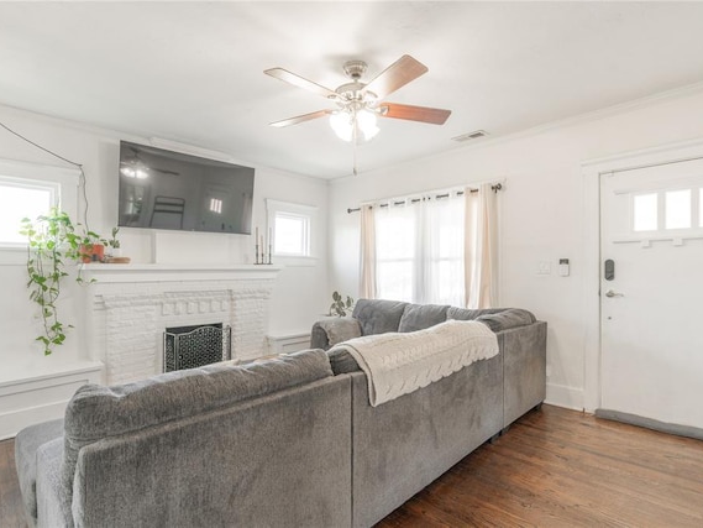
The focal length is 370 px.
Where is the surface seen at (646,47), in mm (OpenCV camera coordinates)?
(1824, -1334, 2256)

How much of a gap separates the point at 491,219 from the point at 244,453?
3.35 metres

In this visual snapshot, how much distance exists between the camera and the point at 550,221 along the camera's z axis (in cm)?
352

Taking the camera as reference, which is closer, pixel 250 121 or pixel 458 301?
pixel 250 121

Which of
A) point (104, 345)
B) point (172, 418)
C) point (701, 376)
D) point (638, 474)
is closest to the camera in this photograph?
point (172, 418)

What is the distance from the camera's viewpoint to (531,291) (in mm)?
3635

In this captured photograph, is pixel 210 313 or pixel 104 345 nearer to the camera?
pixel 104 345

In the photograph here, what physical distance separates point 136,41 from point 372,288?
3.56m

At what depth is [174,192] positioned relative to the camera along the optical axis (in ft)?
13.1

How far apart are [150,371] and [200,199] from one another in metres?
1.86

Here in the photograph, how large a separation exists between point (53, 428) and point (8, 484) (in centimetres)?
89

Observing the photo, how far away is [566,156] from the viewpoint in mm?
3416

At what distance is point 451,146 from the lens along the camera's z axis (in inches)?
163

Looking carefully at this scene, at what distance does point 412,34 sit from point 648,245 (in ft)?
8.29

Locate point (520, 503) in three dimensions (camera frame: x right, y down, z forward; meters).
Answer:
(0.91, 1.28, 1.98)

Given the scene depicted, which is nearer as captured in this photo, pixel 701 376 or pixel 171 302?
pixel 701 376

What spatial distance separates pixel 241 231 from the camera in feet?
15.1

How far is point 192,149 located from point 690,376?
16.7ft

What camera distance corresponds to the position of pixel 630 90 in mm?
2814

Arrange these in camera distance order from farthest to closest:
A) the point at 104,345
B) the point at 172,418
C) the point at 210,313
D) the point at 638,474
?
1. the point at 210,313
2. the point at 104,345
3. the point at 638,474
4. the point at 172,418

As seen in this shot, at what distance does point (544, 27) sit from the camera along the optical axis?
209cm

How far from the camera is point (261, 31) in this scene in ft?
7.11

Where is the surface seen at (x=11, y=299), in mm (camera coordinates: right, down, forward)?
(-2880, 305, 3261)
